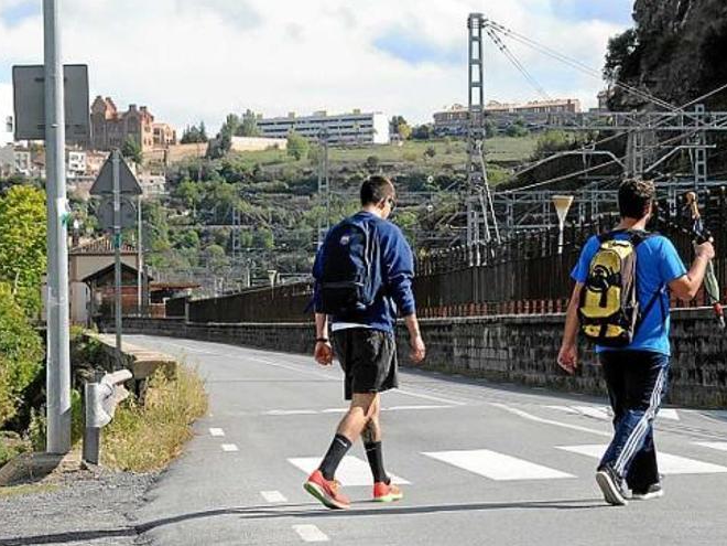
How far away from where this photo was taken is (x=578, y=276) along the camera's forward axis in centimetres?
913

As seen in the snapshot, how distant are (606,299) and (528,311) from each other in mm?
23455

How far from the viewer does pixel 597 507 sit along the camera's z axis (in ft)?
29.6

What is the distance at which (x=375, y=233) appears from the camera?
8.92 m

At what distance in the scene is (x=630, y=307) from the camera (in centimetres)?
882

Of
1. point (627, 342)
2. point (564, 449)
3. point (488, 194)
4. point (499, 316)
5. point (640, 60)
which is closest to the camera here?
point (627, 342)

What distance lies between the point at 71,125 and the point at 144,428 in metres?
3.16

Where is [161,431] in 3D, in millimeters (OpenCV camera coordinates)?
(-1887, 1480, 14325)

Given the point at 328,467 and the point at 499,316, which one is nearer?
the point at 328,467

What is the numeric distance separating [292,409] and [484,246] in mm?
17679

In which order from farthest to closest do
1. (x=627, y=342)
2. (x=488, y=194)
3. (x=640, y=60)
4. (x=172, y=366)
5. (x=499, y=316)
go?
(x=640, y=60) > (x=488, y=194) > (x=499, y=316) > (x=172, y=366) > (x=627, y=342)

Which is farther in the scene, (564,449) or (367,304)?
(564,449)

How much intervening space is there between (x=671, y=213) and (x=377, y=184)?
1644cm

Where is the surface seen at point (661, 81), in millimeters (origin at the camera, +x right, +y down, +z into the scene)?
(13434, -8641, 69328)

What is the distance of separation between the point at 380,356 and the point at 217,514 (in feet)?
4.77

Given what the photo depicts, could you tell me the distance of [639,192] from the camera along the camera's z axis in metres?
9.10

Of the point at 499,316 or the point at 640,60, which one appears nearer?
the point at 499,316

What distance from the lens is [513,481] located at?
35.1 feet

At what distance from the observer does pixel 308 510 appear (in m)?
9.40

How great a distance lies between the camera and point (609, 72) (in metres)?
78.8

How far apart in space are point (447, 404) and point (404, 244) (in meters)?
11.3

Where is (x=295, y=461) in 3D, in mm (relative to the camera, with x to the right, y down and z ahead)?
(-569, 1583, 12903)

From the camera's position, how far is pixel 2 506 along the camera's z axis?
34.9 feet
